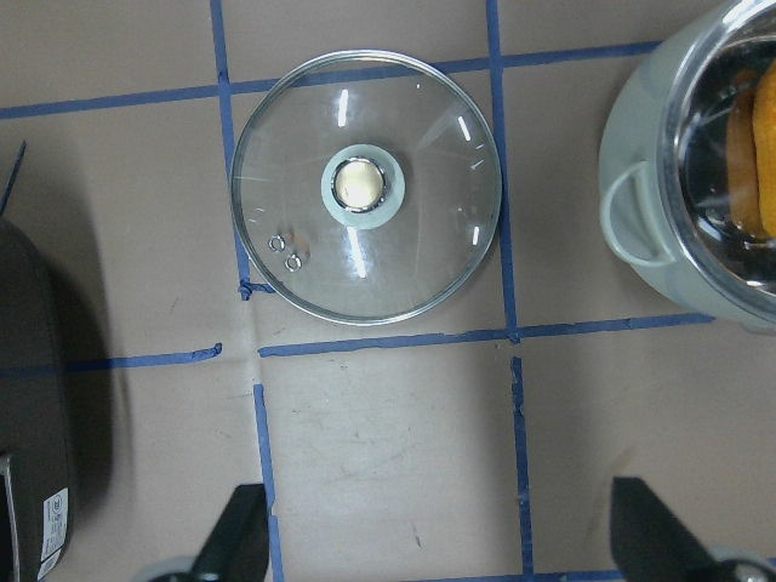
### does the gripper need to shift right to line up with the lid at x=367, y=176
No

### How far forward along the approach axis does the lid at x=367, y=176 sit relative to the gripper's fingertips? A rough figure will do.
Approximately 29 cm

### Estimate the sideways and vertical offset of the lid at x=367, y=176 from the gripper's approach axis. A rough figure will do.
3 cm to the left and 12 cm up

